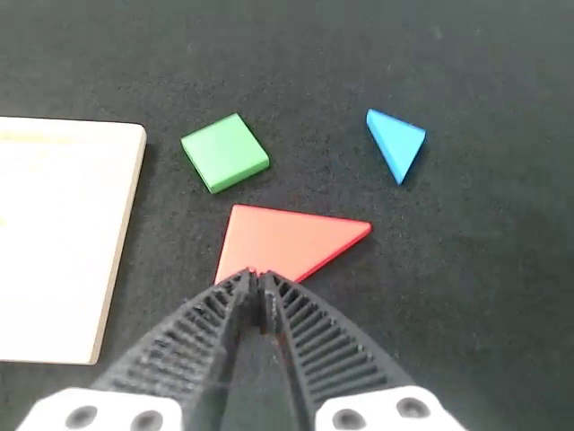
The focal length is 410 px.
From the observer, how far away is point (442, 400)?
6.61 inches

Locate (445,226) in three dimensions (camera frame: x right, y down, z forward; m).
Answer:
(0.079, 0.009, 0.198)

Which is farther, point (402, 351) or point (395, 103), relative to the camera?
point (395, 103)

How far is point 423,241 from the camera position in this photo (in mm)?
195

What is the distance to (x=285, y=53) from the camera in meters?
0.25

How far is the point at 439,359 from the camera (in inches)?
6.87

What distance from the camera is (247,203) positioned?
0.671 ft

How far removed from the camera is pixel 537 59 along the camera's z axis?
24.3cm

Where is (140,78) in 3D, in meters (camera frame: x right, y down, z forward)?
(-0.083, -0.076, 0.239)

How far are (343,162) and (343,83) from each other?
54 mm

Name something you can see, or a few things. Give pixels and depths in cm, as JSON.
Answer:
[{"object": "small blue triangle", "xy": [396, 141], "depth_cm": 21.3}, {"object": "green square", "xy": [223, 151], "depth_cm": 21.0}, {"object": "red triangle", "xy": [291, 241], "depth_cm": 19.4}]

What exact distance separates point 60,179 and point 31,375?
0.309 ft

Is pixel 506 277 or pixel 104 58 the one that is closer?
pixel 506 277

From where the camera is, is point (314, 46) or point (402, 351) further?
point (314, 46)

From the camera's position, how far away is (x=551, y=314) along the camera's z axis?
0.18m

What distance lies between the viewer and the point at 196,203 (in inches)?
8.07

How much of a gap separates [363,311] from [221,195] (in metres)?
0.09

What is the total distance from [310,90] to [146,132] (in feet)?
0.31
